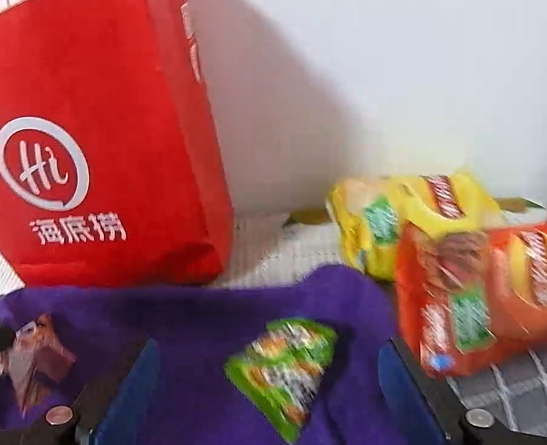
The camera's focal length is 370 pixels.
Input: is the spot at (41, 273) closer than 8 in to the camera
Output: no
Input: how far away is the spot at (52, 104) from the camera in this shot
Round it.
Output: About 8 in from the camera.
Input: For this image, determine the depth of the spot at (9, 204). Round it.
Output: That's 10 in.
